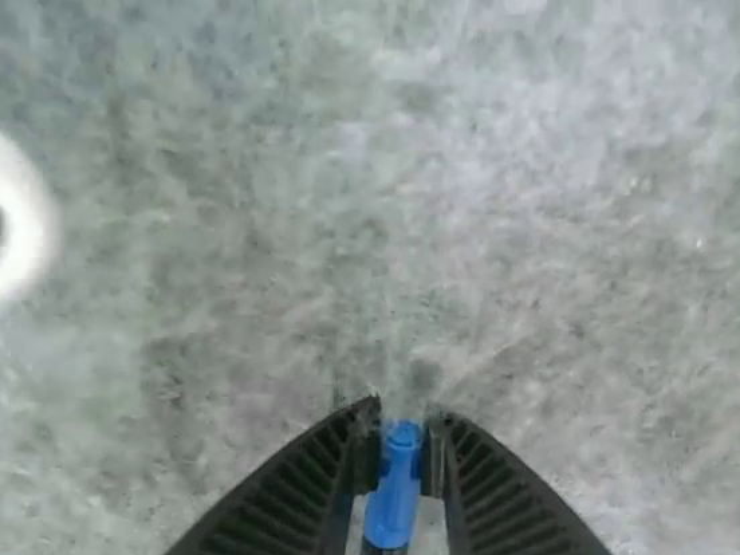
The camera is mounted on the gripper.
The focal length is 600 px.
How big is the blue cap at <392, 508> along its longest side? [inches] A rough figure will do.
1 inch
Give me the range from the camera to the blue cap at <392, 508>.
[A] 11 inches
[B] 23 inches
[C] 5 inches
C
